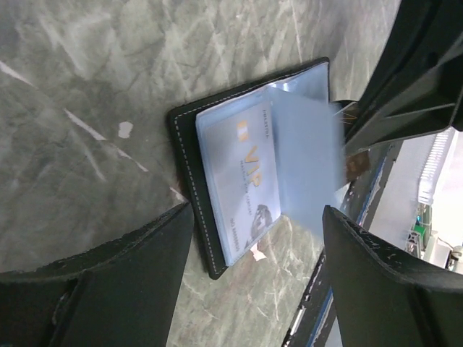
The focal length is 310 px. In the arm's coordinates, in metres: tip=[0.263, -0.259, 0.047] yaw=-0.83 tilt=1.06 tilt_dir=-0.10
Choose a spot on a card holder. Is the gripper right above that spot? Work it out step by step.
Card holder: pixel (307, 81)
Going straight down, the gripper lands at: (211, 198)
Offset right in the picture ≈ 0.096 m
Offset up in the picture ≈ 0.063 m
Picture right, in the arm's axes = (cos(yaw), sin(yaw)) = (cos(-0.83), sin(-0.83)) = (0.675, -0.738)
Picture up, in the arm's axes = (-sin(yaw), cos(yaw)) = (0.738, 0.675)
Move = offset right * picture right + offset up * picture up = 0.096 * (0.675, -0.738) + 0.063 * (0.738, 0.675) = (0.111, -0.028) m
Target = tip + move = (0.263, -0.259) + (0.111, -0.028) = (0.374, -0.287) m
Distance to move = sqrt(0.111^2 + (-0.028)^2) = 0.114 m
Lined up (within 0.02 m)? 0.114 >= 0.02, so no
